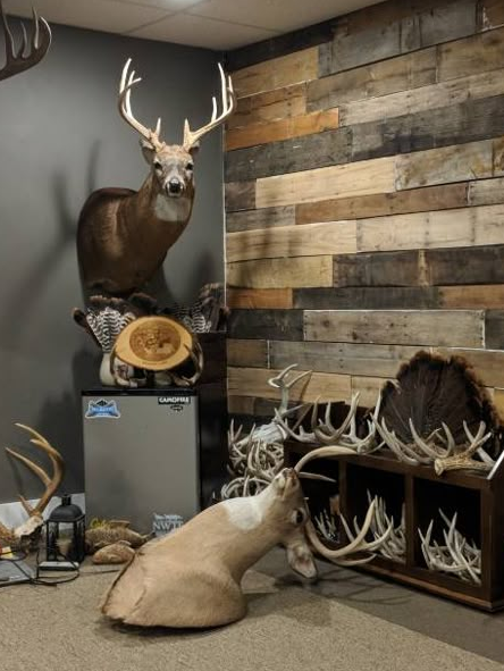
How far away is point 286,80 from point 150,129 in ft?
2.43

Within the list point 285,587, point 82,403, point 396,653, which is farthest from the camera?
point 82,403

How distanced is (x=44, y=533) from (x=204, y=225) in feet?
6.48

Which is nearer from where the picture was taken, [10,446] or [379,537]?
[379,537]

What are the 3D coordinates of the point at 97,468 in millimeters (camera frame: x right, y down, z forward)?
(-723, 621, 4819)

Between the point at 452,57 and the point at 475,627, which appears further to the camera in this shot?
the point at 452,57

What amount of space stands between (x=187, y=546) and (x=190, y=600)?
22 cm

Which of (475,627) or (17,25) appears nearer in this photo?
(475,627)

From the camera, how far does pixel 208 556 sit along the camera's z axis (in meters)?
3.68

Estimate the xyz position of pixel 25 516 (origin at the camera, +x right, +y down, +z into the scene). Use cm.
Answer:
(-110, 88, 503)

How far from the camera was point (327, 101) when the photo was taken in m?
5.05

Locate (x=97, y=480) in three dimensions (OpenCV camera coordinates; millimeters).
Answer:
(-723, 680, 4817)

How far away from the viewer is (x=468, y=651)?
335 cm

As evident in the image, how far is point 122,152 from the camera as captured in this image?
531cm

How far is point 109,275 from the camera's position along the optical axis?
17.1 feet

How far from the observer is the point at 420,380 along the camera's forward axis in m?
4.36

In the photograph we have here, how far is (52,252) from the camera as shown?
5.13 m

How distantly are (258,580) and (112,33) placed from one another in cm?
283

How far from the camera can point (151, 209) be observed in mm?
4919

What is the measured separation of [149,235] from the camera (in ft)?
16.4

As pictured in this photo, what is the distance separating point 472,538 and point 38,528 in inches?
78.4

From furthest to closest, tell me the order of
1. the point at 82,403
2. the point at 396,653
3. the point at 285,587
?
the point at 82,403, the point at 285,587, the point at 396,653

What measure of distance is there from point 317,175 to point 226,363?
47.6 inches
